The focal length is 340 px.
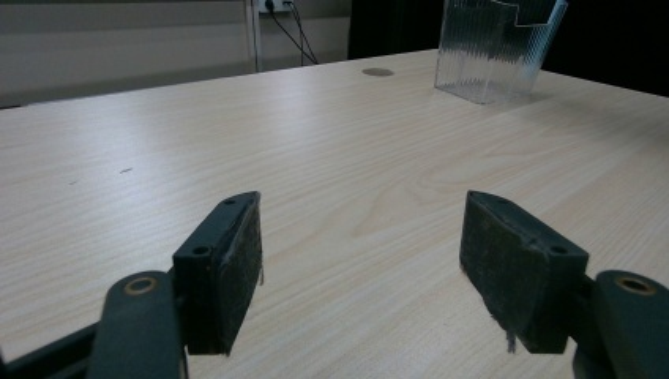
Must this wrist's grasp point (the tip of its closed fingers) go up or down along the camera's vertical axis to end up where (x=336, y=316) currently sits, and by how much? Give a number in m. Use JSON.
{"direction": "down", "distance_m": 0.048}

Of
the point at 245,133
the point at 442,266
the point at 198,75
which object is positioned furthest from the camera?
the point at 198,75

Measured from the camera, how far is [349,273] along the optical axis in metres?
0.17

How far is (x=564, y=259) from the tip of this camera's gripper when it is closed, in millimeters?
60

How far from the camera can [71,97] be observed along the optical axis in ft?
3.88

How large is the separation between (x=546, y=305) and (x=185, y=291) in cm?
7.1

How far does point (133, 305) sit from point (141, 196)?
18.5cm

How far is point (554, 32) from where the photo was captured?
392 millimetres

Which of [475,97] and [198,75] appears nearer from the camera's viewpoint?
[475,97]

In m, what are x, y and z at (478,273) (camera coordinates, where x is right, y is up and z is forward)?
(0.038, -0.022, 0.091)

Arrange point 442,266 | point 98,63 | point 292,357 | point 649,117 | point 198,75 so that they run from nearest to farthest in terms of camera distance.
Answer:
point 292,357 < point 442,266 < point 649,117 < point 98,63 < point 198,75

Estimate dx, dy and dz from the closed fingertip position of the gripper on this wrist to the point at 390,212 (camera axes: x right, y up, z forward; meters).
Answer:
(0.025, -0.007, 0.101)

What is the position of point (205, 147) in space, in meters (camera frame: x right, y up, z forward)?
(-0.106, 0.035, 0.280)

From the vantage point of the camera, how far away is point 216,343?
2.72 inches

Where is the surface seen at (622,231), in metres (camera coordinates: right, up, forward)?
(0.175, -0.025, 0.207)

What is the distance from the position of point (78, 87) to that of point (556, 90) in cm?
140.8

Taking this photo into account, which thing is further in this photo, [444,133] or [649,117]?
[649,117]

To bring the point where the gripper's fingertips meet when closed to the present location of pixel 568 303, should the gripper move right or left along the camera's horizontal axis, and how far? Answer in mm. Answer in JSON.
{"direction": "right", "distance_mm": 36}

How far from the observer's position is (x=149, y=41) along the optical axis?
1228 millimetres

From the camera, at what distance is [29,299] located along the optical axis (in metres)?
0.15

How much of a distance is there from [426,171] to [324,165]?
78 millimetres

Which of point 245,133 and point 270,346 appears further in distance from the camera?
point 245,133

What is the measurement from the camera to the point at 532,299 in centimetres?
7.0

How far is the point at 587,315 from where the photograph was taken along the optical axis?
0.203 ft

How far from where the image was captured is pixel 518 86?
0.41 meters

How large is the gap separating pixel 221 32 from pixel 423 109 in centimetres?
125.1

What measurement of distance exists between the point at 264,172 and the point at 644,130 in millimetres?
381
